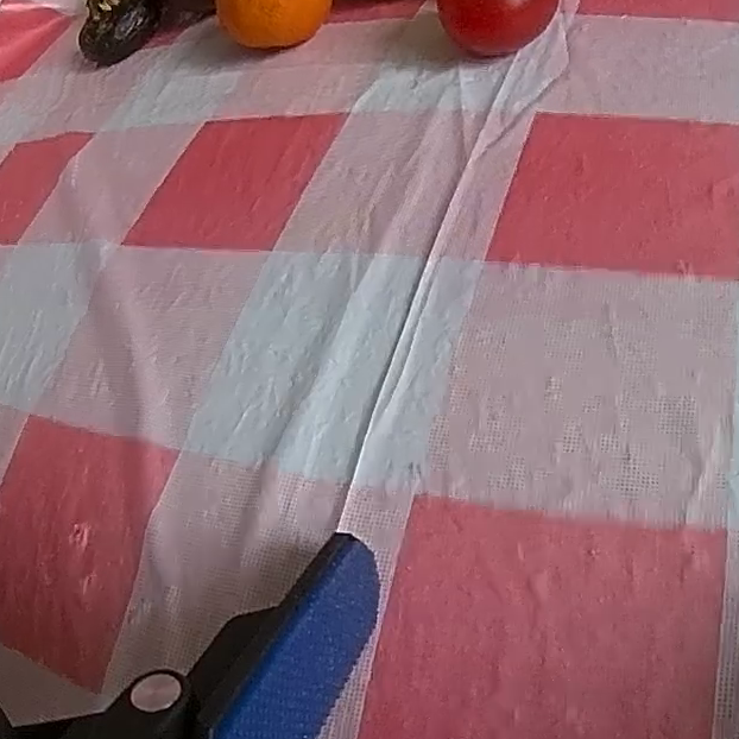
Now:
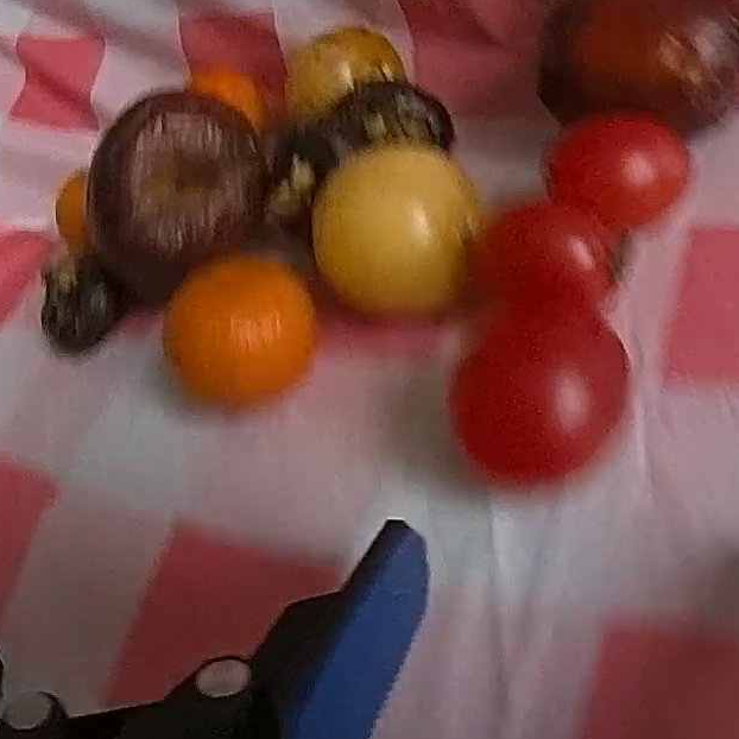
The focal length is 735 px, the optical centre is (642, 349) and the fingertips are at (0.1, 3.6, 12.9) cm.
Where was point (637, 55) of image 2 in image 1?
out of view
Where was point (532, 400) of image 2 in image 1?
out of view
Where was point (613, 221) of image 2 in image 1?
out of view
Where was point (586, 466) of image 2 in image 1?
[527, 33]
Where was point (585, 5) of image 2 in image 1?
out of view
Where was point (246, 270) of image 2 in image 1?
out of view
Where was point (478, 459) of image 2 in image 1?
[453, 26]
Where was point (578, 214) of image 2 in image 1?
out of view
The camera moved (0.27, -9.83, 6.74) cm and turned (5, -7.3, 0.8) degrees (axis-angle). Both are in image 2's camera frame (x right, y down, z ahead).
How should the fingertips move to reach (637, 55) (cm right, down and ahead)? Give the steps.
Same point in image 1: out of view, so can't triangulate
Depth ≈ 18.9 cm
Right of the camera ≈ -0.1 cm
Down from the camera ≈ -8.0 cm
Offset = (right, down, depth) - fingertips = (-0.1, -8.0, 18.9) - (0.1, 3.6, 12.9) = (-0.2, -11.6, 6.0) cm
Would closing now pinch that exact spot? no
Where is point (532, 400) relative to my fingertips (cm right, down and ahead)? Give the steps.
Same point in image 1: out of view, so can't triangulate
Depth ≈ 13.6 cm
Right of the camera = (x - centre x) × depth / focal length = (532 - 642) × 13.6 / 735 = -2.0 cm
Down from the camera = (y - centre y) × depth / focal length = (400 - 349) × 13.6 / 735 = 0.9 cm
Offset = (right, down, depth) - fingertips = (-2.0, 0.9, 13.6) - (0.1, 3.6, 12.9) = (-2.1, -2.7, 0.7) cm
Would closing now pinch that exact spot? no
